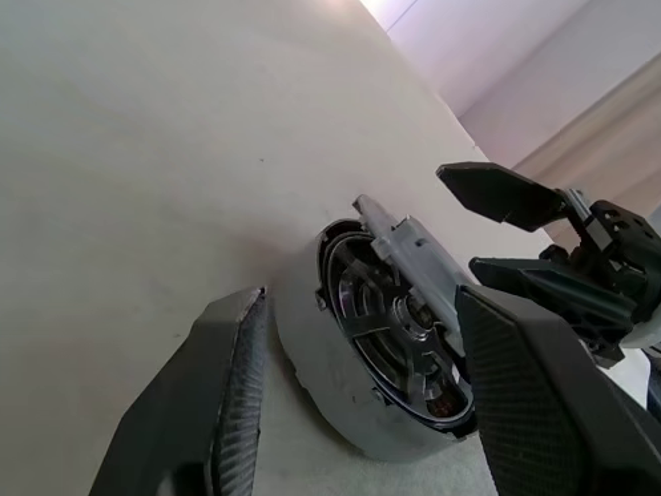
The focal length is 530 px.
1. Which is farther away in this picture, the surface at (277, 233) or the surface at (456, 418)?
surface at (277, 233)
